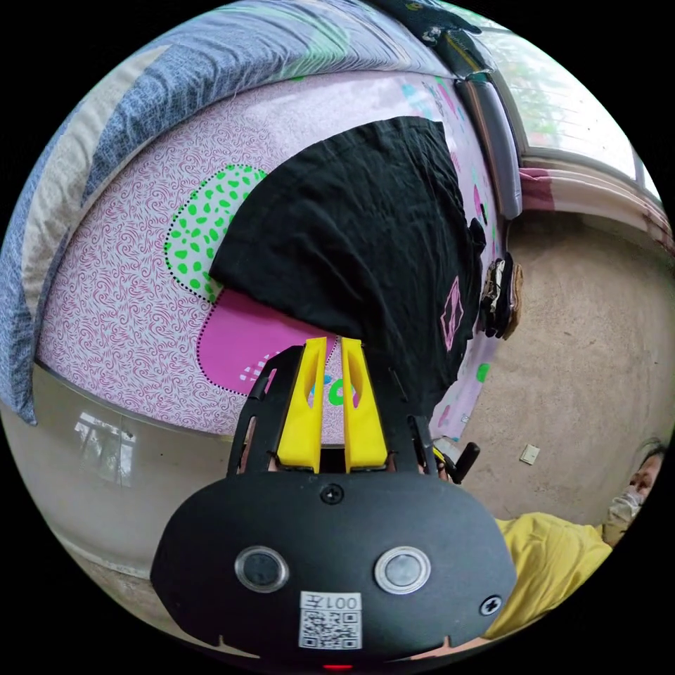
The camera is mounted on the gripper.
camera range to the surface at <209, 402> (inches): 5.7
distance from camera to the surface at <460, 202> (inches): 14.6
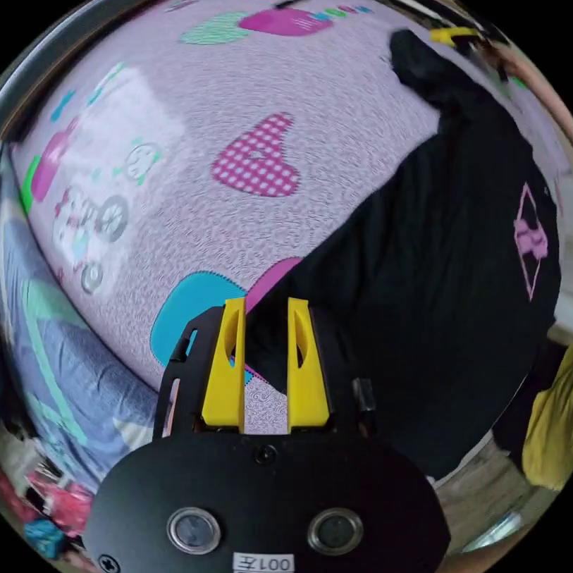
camera range to the surface at <305, 263> (inches): 8.1
distance from camera to the surface at <402, 370> (inches): 9.0
